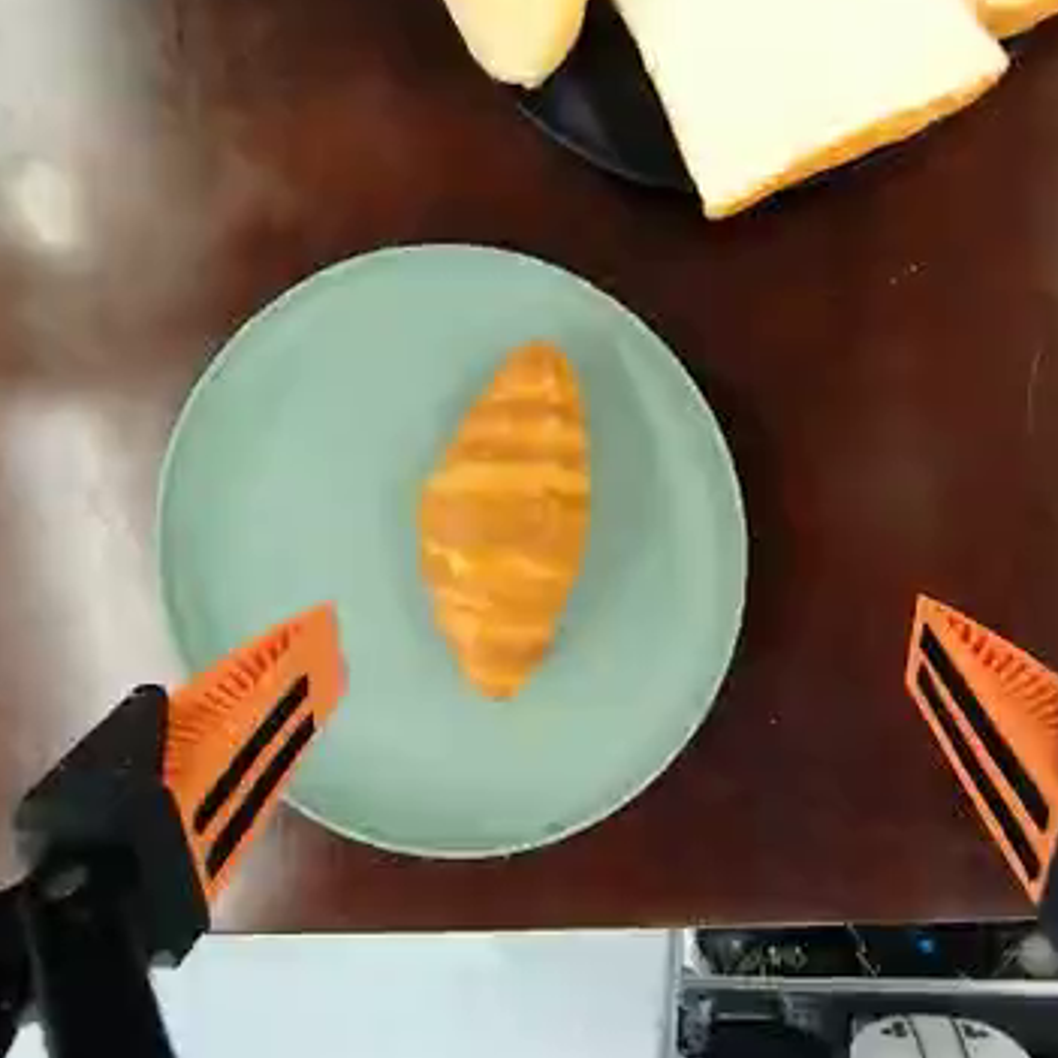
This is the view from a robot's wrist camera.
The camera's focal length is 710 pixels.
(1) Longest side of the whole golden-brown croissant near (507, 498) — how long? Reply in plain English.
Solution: The actual length of the whole golden-brown croissant near (507, 498) is close to 13.3 centimetres.
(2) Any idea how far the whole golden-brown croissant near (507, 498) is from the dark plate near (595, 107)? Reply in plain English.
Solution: The 3D distance between the whole golden-brown croissant near (507, 498) and the dark plate near (595, 107) comes to 16.8 centimetres.
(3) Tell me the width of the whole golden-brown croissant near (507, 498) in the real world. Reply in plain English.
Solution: Side to side, the width of the whole golden-brown croissant near (507, 498) is about 6.4 centimetres.
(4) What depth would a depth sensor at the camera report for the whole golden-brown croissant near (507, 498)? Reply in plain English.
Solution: The depth of the whole golden-brown croissant near (507, 498) is 26.8 centimetres.
